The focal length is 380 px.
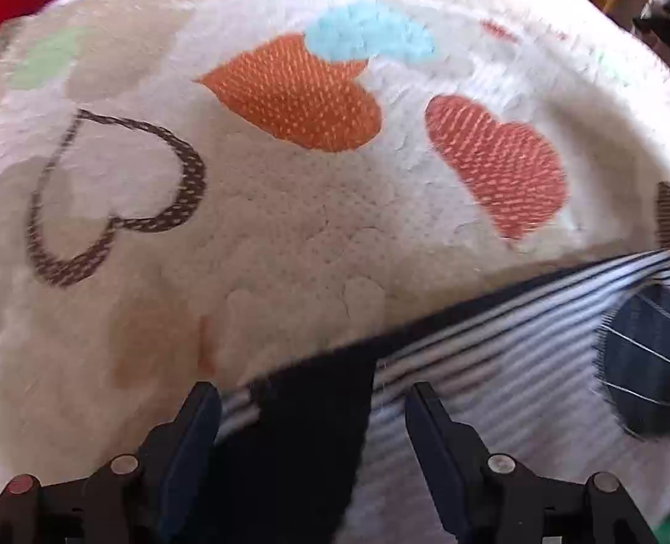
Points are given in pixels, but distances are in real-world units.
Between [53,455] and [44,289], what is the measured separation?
7.3cm

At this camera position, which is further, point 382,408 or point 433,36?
point 433,36

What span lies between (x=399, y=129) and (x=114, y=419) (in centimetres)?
18.2

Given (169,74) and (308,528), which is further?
(169,74)

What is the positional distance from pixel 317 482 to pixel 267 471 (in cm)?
1.7

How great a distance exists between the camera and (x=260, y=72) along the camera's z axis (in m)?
0.196

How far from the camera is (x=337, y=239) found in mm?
154

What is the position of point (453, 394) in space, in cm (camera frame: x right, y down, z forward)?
(4.4, 4.5, 13.0)

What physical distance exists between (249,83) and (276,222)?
98 millimetres

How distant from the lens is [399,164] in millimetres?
171

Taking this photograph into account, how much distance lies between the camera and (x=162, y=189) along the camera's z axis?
6.28 inches

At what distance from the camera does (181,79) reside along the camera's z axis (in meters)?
0.194

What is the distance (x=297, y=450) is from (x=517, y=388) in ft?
0.289

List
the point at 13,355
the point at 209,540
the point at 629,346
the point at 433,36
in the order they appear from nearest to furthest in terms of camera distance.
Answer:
the point at 209,540
the point at 13,355
the point at 629,346
the point at 433,36

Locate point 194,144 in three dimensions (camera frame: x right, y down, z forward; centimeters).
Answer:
(-6.9, -6.4, 17.2)

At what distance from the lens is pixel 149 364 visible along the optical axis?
0.126m

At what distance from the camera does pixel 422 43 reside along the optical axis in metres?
0.217

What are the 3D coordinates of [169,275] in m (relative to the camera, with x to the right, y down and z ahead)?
(-0.066, 0.001, 0.142)

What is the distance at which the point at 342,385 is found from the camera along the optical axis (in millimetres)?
128

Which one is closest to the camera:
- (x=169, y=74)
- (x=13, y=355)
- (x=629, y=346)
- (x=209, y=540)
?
(x=209, y=540)

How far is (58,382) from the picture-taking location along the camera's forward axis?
116 millimetres

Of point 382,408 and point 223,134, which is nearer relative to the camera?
point 382,408

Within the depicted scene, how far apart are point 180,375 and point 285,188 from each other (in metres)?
0.090
